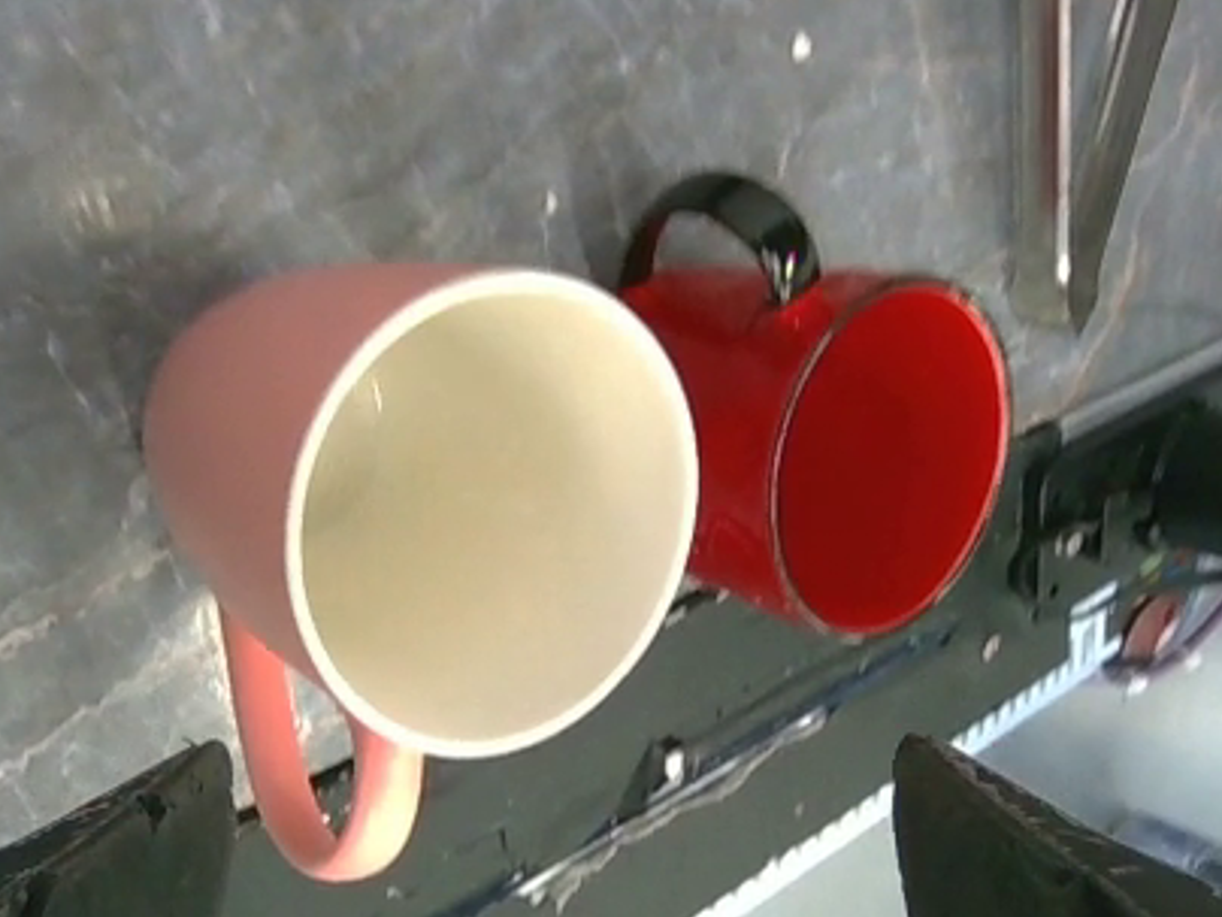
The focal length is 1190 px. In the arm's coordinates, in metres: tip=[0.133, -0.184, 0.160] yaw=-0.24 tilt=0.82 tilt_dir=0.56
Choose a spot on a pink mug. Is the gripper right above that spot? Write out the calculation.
Pink mug: pixel (424, 467)
Going straight down, the gripper lands at: (189, 545)
Gap right in the picture ≈ 0.049 m
Gap up in the picture ≈ 0.013 m
Picture right, in the arm's axes = (cos(yaw), sin(yaw)) = (cos(-0.24), sin(-0.24)) = (0.971, -0.238)
Picture up, in the arm's axes = (-sin(yaw), cos(yaw)) = (0.238, 0.971)
Move = gap right × picture right + gap up × picture up = 0.049 × (0.971, -0.238) + 0.013 × (0.238, 0.971) = (0.051, 0.001) m
Target = tip + move = (0.133, -0.184) + (0.051, 0.001) = (0.184, -0.183) m
Length of the move = √(0.051² + 0.001²) = 0.051 m
Lined up (within 0.02 m)? 0.051 ≥ 0.02, so no
